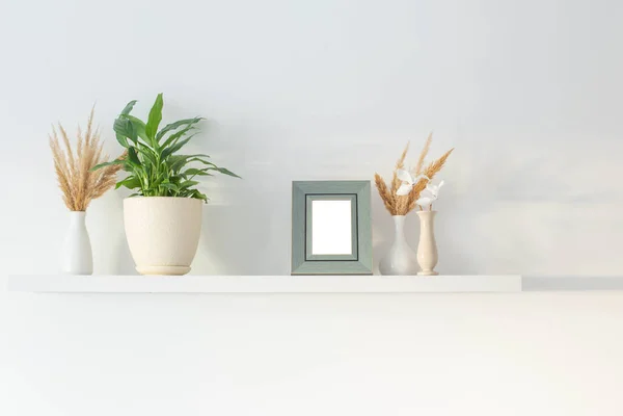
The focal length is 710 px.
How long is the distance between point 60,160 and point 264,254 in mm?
520

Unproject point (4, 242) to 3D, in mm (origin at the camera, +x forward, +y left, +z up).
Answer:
(1717, 740, -84)

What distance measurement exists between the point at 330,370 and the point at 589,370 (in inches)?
24.1

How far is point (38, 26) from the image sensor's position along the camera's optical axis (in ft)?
5.83

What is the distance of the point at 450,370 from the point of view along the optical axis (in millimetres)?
1686

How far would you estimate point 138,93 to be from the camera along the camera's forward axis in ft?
5.78

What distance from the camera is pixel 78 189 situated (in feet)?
5.32

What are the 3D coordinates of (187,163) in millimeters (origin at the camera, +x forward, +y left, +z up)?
(1697, 296, 105)

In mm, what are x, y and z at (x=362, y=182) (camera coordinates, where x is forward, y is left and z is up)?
(1626, -117, 58)

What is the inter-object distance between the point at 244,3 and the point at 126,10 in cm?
30

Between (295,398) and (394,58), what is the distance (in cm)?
86

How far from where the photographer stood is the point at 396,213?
165 centimetres

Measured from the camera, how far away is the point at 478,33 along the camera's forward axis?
1775mm

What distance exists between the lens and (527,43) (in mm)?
1776

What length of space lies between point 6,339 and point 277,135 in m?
0.81

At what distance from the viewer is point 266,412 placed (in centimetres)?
168

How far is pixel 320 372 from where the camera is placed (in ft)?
5.54

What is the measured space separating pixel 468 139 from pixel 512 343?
50 cm
